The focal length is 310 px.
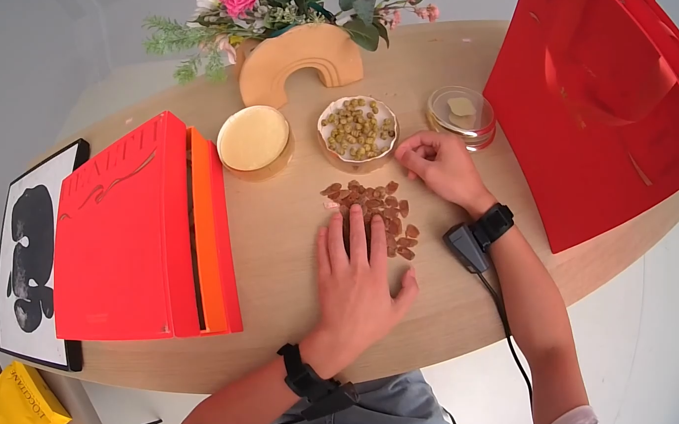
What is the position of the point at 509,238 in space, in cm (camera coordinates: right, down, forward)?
(21.5, 3.4, 33.8)

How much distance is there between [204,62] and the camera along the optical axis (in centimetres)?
33.6

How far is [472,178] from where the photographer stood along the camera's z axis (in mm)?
368

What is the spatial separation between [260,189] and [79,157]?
1.434 feet

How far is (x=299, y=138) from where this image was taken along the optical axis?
472 millimetres

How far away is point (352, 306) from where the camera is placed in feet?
1.122

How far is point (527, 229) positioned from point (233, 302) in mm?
441

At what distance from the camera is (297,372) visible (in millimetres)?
307

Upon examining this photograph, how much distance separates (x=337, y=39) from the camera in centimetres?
39.2

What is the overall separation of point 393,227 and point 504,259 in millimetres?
160

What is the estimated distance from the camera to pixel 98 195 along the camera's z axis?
32.9cm

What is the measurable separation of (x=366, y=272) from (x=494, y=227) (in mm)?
169

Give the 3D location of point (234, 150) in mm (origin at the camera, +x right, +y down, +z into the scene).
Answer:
(-157, -93, 433)

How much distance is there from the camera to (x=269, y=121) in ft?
1.427

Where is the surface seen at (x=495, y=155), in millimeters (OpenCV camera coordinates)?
(265, -89, 456)

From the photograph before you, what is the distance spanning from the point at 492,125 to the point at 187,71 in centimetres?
46.1

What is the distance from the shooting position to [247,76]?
15.30 inches

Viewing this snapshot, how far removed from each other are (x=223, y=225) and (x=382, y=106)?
29.3 centimetres
